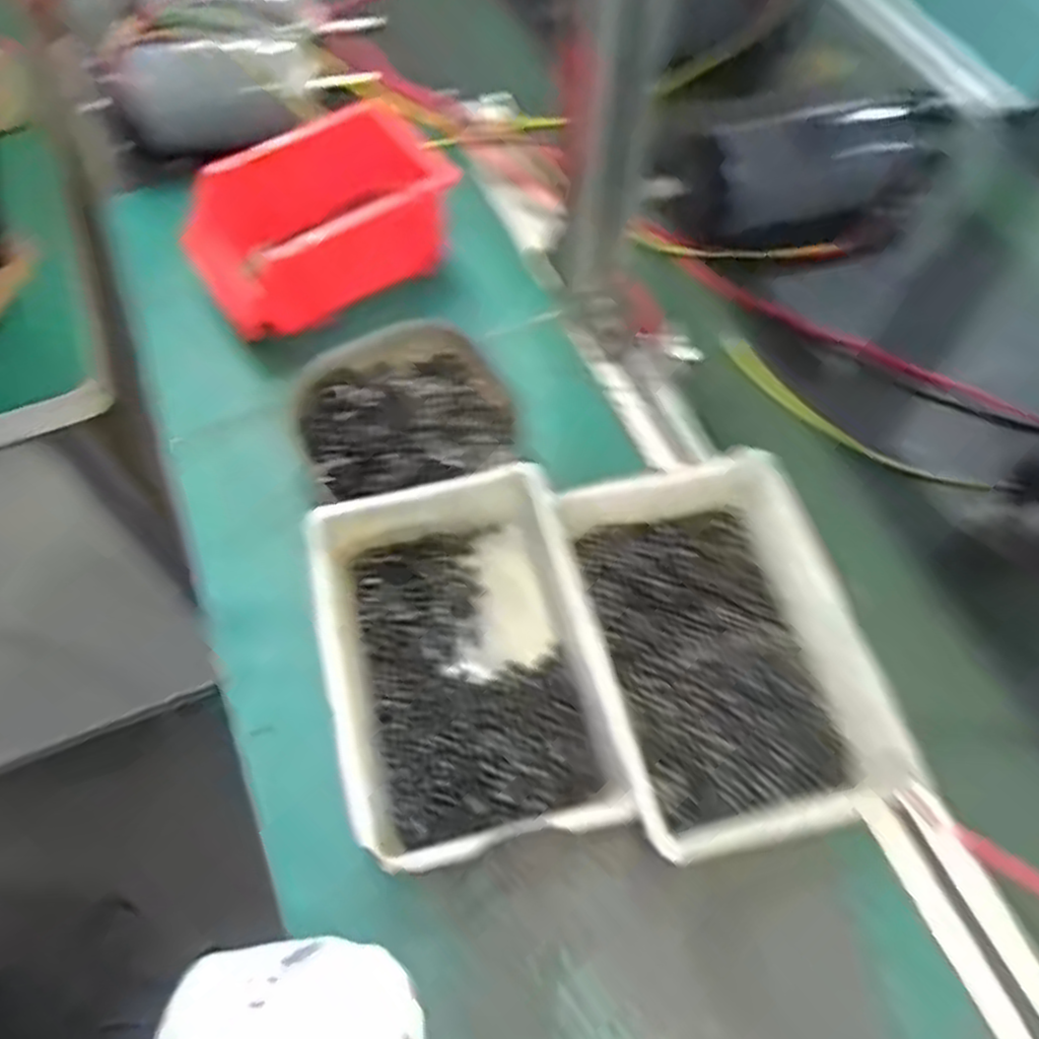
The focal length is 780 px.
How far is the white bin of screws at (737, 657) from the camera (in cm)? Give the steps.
Edges: (665, 472), (799, 837)
Real span ~ 21.9 cm
Span in the image = sqrt((799 - 665)**2 + (837 - 472)**2) = 389 px
Distance from the camera = focal length * real span / span in the image = 780 * 21.9 / 389 = 43.9 cm
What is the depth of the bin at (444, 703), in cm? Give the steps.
Edges: (421, 486), (500, 843)
Real span ~ 20.5 cm
Span in the image = sqrt((500 - 421)**2 + (843 - 486)**2) = 366 px
Distance from the camera = focal length * real span / span in the image = 780 * 20.5 / 366 = 43.7 cm
